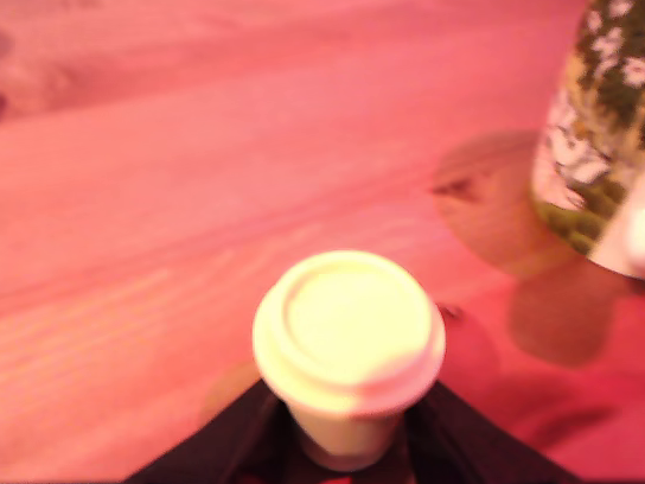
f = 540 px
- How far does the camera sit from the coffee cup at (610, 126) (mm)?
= 145
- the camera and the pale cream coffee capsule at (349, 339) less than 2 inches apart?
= no
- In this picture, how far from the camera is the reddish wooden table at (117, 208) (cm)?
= 17.8
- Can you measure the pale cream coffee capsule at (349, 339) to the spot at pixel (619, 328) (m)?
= 0.103
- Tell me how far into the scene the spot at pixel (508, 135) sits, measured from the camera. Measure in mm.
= 219
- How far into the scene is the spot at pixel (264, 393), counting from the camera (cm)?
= 11.2
